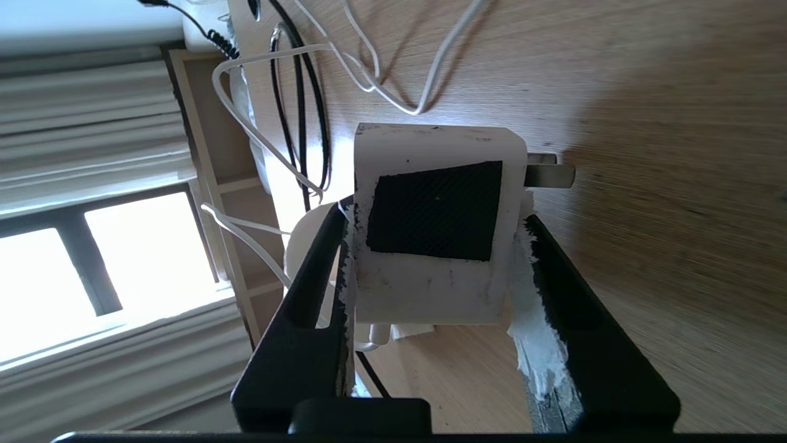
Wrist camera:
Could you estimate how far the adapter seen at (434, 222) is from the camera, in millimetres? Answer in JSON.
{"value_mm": 112}

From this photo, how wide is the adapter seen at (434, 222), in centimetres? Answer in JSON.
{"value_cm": 4.6}

